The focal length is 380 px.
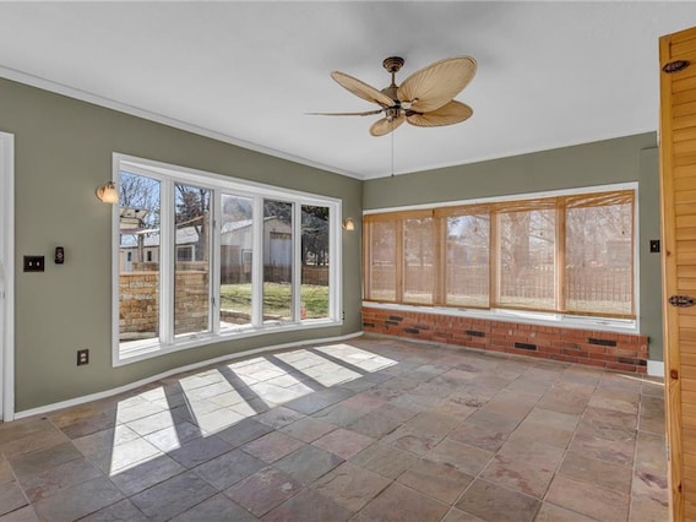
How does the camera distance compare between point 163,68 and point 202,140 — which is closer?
point 163,68

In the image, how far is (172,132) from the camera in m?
3.92

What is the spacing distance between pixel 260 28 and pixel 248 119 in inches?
62.7

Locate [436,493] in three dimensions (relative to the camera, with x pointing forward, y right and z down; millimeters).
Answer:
(2060, 477, 1254)

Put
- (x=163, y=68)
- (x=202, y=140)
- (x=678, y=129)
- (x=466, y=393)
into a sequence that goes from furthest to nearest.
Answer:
(x=202, y=140)
(x=466, y=393)
(x=163, y=68)
(x=678, y=129)

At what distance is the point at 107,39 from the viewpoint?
2.46 m

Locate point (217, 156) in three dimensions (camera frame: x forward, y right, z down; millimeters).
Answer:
(4359, -1519, -1216)

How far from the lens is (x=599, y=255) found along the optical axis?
176 inches

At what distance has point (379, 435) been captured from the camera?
2716 mm

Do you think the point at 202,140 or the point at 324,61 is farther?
the point at 202,140

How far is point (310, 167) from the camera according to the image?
5538 millimetres

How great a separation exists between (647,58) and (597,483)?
2827 millimetres

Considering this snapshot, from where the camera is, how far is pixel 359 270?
6.42 meters

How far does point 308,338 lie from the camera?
5.59m

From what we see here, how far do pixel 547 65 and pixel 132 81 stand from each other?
127 inches

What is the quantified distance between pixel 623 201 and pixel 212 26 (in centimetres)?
448

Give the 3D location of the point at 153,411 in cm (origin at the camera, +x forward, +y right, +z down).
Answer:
(305, -159, 123)

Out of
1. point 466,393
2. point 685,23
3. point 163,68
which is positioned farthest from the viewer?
point 466,393

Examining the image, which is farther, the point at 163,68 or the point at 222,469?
the point at 163,68

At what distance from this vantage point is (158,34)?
2402 mm

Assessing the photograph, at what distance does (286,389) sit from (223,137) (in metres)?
2.89

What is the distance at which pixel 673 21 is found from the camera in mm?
2317

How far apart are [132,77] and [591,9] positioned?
10.5ft
